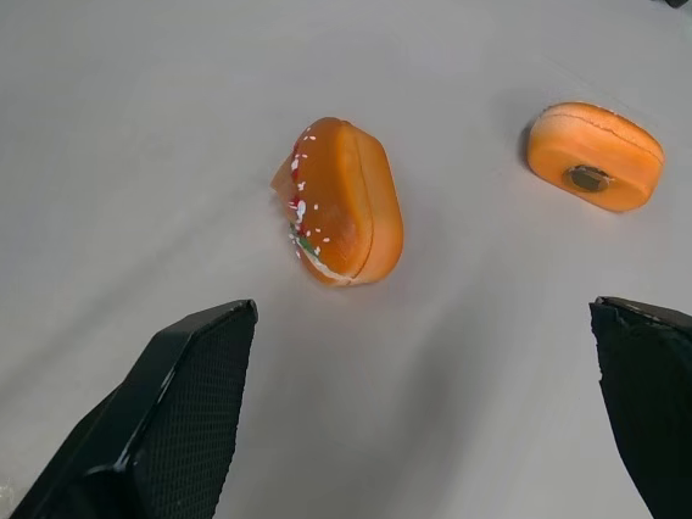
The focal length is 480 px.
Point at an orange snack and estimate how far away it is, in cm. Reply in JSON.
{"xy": [586, 150], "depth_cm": 26.7}
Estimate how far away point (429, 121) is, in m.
0.288
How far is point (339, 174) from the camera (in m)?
0.207
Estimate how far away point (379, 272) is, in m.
0.213
